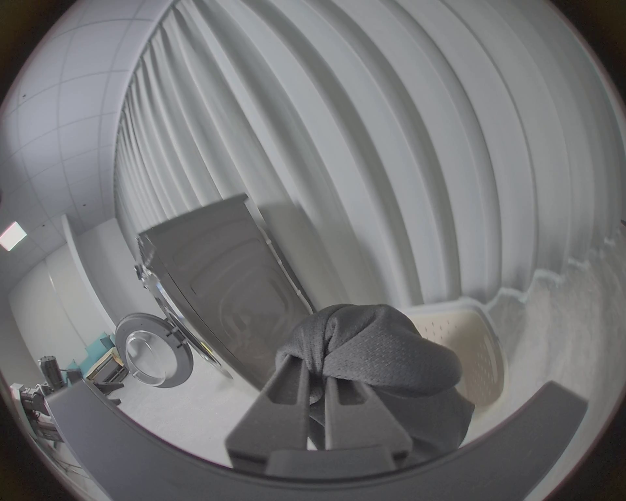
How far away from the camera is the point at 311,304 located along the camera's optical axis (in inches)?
33.43

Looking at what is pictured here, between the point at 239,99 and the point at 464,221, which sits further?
the point at 239,99

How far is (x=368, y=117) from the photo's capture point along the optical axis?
1.543 feet

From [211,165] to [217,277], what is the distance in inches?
25.45

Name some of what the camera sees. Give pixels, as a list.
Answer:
- grey garment (365, 355)

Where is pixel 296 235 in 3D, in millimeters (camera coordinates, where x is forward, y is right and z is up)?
(787, -78, 69)

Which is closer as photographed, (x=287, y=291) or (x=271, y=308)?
(x=271, y=308)

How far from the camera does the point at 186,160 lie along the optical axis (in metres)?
0.81

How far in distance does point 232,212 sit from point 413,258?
28.57 inches

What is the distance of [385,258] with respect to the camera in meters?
0.64

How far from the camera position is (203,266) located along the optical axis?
42.3 cm

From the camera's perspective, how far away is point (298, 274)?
80.9 centimetres

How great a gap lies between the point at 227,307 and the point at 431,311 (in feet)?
1.82

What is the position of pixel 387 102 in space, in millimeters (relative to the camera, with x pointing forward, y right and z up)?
(382, 221, 441)

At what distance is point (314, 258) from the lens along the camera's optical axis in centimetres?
82.4

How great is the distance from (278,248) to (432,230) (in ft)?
2.06

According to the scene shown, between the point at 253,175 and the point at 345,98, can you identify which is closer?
the point at 345,98

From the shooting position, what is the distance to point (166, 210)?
1.12m
